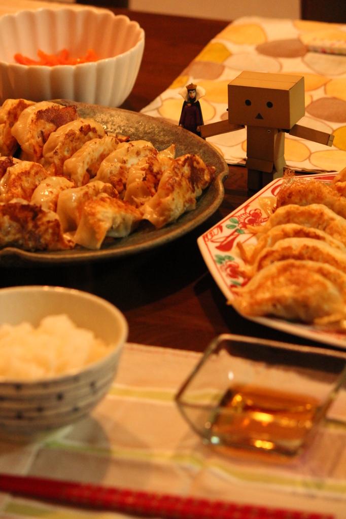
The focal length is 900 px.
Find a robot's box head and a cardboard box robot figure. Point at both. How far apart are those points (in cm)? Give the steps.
Robot's box head: at (266, 100), depth ≈ 94.0 cm
Cardboard box robot figure: at (265, 121), depth ≈ 95.5 cm
Gap across the image ≈ 2.0 cm
Depth gap = 95.5 - 94.0 = 1.5 cm
Total distance = √(gap across the image² + depth gap²) = √(2.0² + 1.5²) = 2.5 cm
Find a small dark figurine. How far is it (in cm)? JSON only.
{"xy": [192, 108], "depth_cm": 102.2}
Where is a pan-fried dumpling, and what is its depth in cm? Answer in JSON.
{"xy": [178, 190], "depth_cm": 87.6}
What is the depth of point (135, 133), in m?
1.035
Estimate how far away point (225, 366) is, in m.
0.708
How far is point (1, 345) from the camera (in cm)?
67.3
